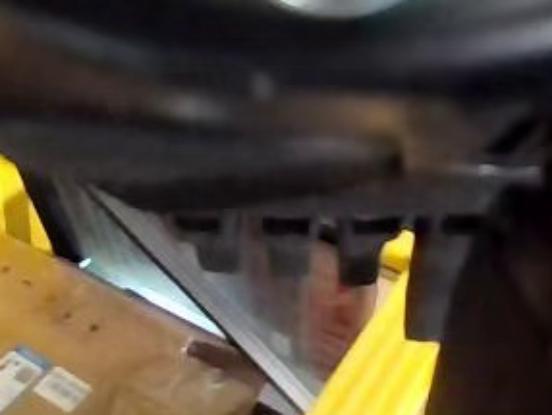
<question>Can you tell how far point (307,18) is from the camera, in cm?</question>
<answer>approximately 4.6 centimeters</answer>
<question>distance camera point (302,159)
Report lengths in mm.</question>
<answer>approximately 53 millimeters</answer>
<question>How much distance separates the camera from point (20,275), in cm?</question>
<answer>approximately 64.8 centimeters</answer>
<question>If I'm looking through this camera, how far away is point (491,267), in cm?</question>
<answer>approximately 4.8 centimeters</answer>
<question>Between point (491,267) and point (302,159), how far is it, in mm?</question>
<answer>approximately 19 millimeters</answer>
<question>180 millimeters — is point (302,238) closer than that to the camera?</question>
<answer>yep</answer>
